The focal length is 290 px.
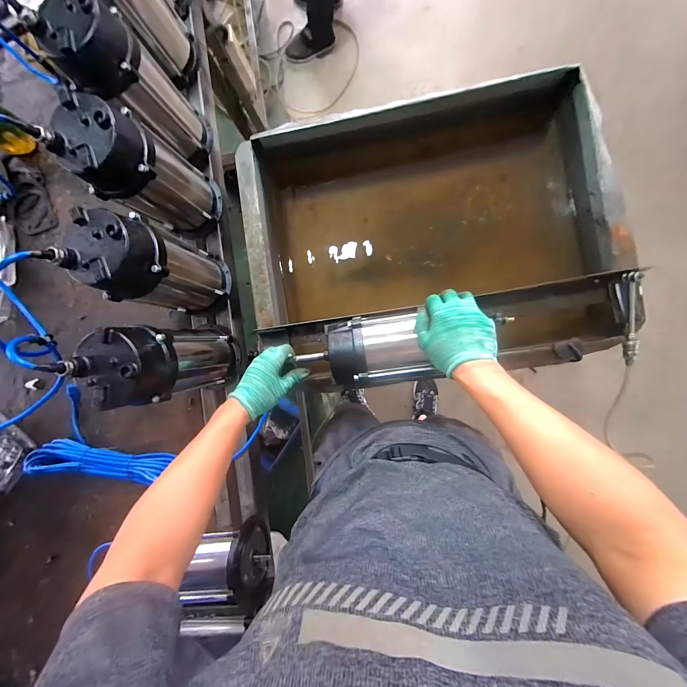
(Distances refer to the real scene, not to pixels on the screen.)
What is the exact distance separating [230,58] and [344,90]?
717 mm

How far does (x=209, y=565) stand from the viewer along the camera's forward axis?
1.629ft

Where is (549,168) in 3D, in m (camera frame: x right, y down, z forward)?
(0.487, -0.414, 0.680)

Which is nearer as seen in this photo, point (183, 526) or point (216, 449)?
point (183, 526)

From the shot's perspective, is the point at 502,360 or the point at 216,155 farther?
the point at 216,155

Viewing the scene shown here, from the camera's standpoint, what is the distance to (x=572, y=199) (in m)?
0.642

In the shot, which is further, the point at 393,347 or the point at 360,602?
the point at 393,347

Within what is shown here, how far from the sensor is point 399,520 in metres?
0.284

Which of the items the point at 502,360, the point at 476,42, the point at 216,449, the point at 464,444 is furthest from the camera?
the point at 476,42

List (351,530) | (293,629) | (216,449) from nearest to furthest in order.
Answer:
(293,629) → (351,530) → (216,449)

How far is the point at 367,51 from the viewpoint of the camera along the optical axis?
1.352 metres

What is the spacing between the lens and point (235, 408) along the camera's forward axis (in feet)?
1.498

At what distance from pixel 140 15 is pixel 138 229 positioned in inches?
18.03

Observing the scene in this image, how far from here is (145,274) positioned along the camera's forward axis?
43.9 cm

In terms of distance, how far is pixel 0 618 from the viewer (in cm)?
74.0

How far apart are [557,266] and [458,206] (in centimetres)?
28.3

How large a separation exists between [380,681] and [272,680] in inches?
2.65

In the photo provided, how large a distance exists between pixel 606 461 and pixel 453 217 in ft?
2.173

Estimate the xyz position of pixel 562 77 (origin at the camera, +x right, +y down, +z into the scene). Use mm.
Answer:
(450, -545, 591)

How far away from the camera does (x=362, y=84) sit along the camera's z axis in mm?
1356

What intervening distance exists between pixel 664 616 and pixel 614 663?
11.7 cm

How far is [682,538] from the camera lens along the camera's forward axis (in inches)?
9.61

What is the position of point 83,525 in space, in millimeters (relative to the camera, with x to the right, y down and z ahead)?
(-640, 449, 711)
